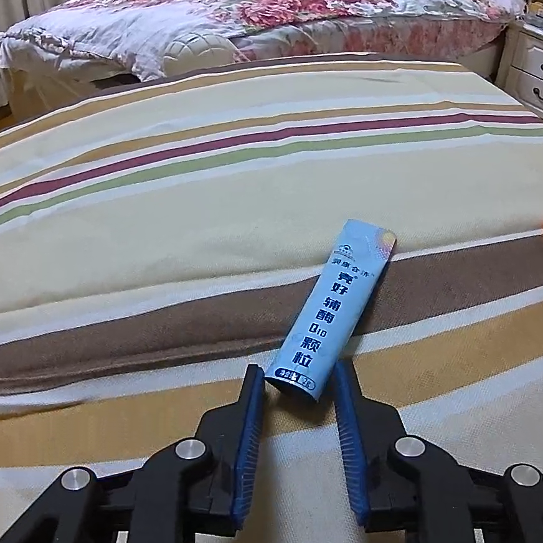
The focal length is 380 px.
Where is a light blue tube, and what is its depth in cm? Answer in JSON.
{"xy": [301, 367], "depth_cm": 11.9}
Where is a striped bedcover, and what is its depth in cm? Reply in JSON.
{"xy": [52, 302], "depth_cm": 14.7}
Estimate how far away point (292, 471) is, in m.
0.109
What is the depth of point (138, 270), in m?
0.158
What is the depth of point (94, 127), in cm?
24.8
